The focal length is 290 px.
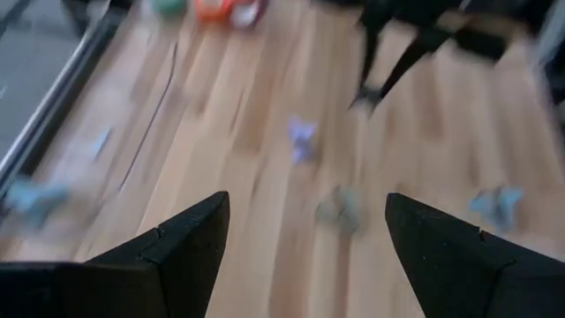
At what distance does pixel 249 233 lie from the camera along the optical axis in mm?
346

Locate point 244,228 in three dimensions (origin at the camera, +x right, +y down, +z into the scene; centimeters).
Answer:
(-4.8, 8.1, 34.8)

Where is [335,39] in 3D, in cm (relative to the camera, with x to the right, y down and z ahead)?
(8.9, -21.6, 50.3)

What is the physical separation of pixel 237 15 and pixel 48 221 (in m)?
0.389

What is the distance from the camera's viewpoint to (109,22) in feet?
1.515

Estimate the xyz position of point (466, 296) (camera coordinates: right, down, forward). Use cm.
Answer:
(4.4, 3.2, 6.8)

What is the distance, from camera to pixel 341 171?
0.391m

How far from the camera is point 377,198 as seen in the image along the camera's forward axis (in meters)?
0.378

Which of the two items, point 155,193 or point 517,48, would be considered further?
point 517,48

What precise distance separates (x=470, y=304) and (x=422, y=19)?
0.283 metres

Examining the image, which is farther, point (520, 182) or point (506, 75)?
point (506, 75)

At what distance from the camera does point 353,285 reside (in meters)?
0.328

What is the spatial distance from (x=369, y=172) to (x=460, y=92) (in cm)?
23.2

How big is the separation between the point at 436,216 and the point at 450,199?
1.159 feet

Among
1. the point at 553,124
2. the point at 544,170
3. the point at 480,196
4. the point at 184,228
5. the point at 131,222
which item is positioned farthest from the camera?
the point at 553,124

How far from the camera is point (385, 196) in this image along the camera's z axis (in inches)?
14.94

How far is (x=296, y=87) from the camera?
1.473 ft

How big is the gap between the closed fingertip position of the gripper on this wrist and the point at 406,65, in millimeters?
249

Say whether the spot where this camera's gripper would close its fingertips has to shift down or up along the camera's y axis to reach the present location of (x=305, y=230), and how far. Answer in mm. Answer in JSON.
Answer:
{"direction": "down", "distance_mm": 65}

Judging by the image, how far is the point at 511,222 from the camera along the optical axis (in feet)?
1.210

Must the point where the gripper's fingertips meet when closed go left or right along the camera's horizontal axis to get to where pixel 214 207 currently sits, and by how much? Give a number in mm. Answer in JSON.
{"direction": "left", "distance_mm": 32}

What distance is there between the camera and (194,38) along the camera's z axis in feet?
1.567

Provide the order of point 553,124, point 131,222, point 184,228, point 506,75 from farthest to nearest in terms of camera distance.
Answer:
point 506,75, point 553,124, point 131,222, point 184,228

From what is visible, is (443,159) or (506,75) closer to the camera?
(443,159)

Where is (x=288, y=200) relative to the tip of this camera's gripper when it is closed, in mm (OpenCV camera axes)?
(-5, 30, 258)

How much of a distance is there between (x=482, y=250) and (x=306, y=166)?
0.326m
